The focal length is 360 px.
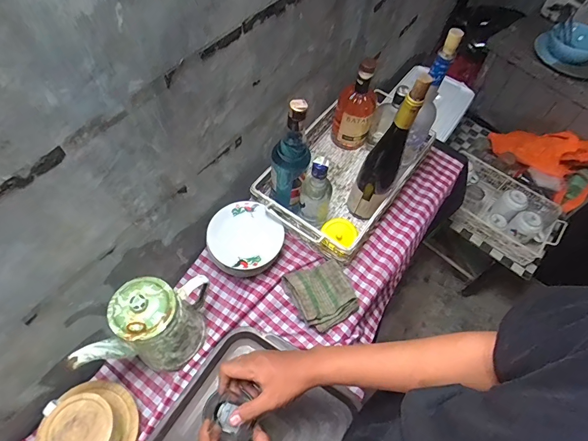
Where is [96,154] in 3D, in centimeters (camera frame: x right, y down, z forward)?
(-23.6, -7.9, 42.8)

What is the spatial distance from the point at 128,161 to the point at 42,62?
0.541ft

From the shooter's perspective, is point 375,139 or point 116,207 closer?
point 116,207

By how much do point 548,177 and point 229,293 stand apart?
1208mm

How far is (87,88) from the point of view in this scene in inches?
14.66

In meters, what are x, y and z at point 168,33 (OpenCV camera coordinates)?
(-0.146, -0.218, 0.416)

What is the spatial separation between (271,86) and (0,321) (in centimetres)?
53.4

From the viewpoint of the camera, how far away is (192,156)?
1.920 feet

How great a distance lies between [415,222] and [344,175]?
0.666 ft

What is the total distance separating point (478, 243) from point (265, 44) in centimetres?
101.9

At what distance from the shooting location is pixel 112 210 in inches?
19.75

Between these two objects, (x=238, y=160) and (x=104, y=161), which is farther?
(x=238, y=160)

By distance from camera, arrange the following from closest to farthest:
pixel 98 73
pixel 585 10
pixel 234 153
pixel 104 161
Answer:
pixel 98 73 < pixel 104 161 < pixel 234 153 < pixel 585 10

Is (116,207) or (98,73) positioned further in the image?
(116,207)

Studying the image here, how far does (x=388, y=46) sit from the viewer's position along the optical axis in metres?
1.116

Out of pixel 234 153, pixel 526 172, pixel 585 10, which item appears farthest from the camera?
pixel 585 10

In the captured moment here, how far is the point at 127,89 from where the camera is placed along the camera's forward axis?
0.414 m

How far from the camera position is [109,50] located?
37.0 centimetres

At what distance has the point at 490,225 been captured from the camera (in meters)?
1.190

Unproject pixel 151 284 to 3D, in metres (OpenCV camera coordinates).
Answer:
(-0.217, 0.098, 0.548)

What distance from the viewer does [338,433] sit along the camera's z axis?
62.4 centimetres

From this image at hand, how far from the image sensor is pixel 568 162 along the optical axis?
1.340 meters

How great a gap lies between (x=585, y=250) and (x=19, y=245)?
1.738m
